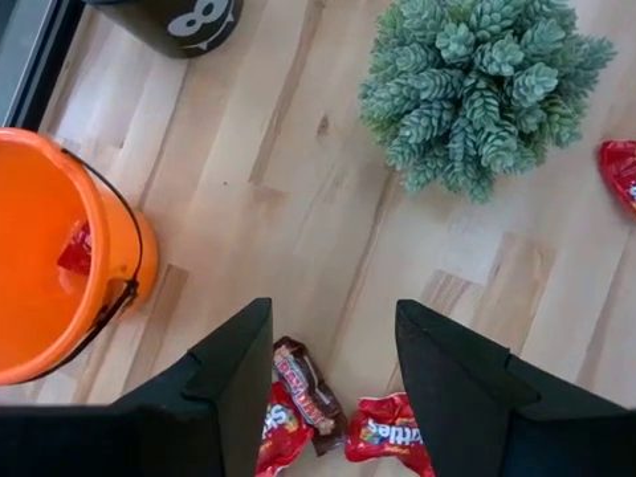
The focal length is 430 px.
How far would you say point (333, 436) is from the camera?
0.34 meters

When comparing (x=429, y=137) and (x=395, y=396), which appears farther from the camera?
(x=395, y=396)

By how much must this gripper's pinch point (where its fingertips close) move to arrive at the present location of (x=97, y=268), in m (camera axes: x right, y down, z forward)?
(-0.140, -0.002, 0.145)

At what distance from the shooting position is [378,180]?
0.37 metres

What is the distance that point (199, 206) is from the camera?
1.284 feet

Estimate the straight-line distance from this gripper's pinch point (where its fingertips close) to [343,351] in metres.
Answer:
0.27

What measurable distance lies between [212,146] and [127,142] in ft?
0.28

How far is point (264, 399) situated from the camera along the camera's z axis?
0.09 meters

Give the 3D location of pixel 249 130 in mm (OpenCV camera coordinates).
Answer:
(-63, -99, 391)

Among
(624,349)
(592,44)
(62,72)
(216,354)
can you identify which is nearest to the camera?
(216,354)

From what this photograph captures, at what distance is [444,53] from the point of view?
0.808 feet

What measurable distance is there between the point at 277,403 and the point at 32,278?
24.1cm

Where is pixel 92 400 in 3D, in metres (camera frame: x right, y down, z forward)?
(-0.213, 0.153, 0.389)

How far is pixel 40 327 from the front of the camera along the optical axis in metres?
0.34

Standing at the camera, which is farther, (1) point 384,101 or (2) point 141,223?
(2) point 141,223

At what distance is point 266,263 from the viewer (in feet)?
1.25

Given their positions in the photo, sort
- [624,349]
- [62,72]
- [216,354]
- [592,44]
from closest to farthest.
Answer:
[216,354], [592,44], [624,349], [62,72]

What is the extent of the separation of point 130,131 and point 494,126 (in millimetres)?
325

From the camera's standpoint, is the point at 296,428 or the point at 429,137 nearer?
the point at 429,137

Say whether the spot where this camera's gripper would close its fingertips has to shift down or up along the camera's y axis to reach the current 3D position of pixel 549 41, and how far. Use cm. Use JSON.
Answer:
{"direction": "up", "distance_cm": 12.3}

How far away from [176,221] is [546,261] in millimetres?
318

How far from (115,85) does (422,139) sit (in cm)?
31.4

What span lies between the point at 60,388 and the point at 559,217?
0.47 meters

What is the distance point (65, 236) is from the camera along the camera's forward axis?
381 millimetres

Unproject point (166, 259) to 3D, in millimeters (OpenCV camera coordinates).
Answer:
(-141, 19, 392)

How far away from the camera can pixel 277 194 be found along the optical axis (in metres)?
0.38

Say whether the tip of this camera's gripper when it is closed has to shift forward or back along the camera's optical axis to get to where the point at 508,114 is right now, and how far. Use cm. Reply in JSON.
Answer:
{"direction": "forward", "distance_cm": 13.8}
